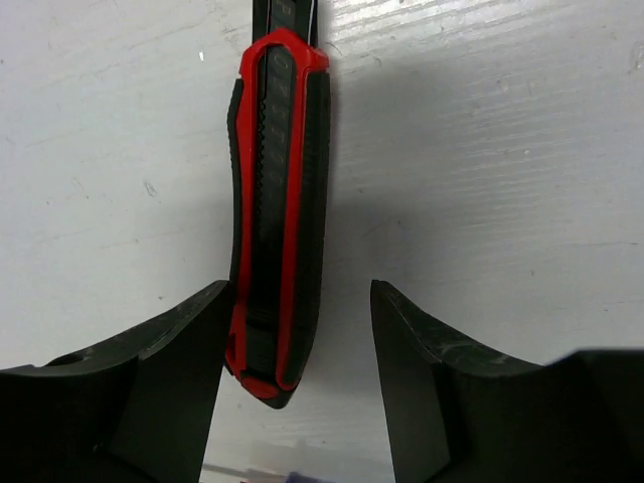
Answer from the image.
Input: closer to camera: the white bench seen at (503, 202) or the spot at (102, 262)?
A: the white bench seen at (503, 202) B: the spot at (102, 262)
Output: A
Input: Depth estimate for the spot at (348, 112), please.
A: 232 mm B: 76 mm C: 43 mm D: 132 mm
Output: D
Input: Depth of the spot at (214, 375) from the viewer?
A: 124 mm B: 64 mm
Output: A
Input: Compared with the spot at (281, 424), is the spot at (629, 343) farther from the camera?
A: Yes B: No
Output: B
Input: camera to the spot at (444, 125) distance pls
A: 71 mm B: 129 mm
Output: B
